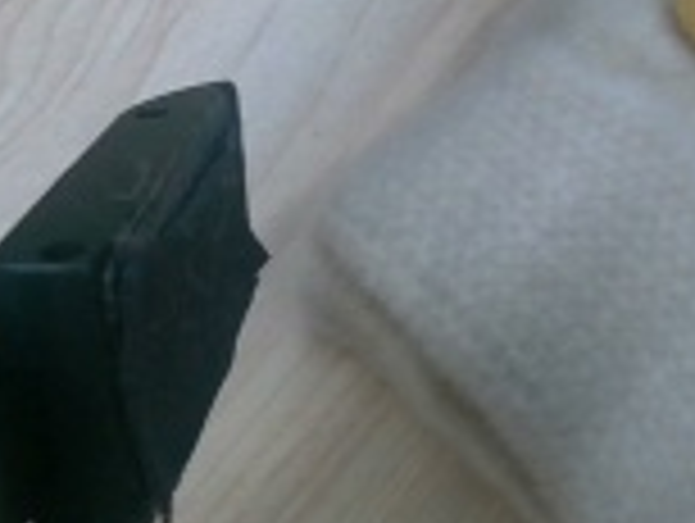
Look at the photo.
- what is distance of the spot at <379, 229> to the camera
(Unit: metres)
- 0.142 m
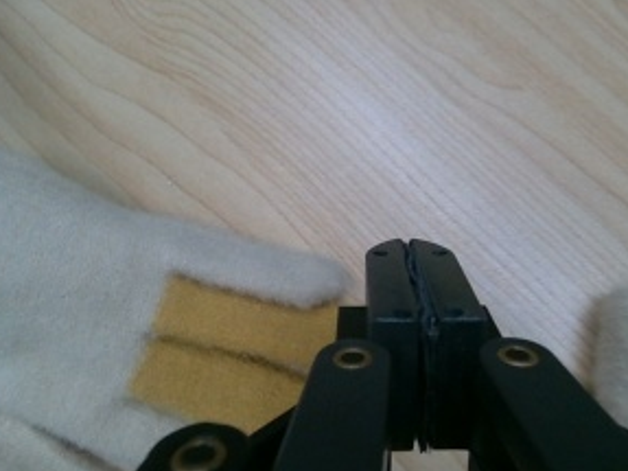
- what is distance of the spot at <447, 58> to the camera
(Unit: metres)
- 0.181 m
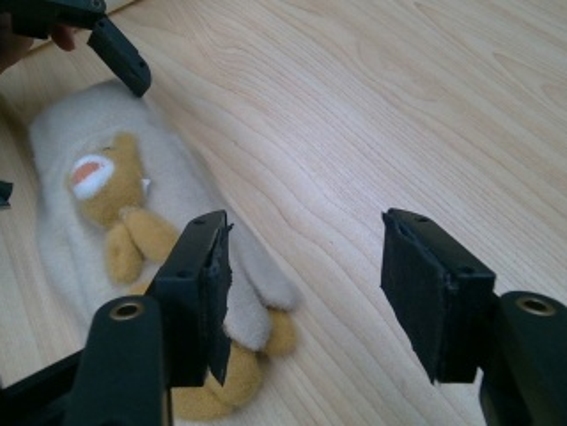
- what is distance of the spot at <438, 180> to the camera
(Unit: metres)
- 0.223 m
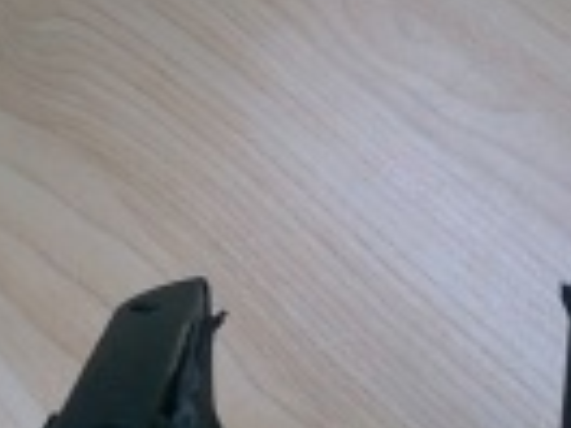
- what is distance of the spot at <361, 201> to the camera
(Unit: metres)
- 0.244 m
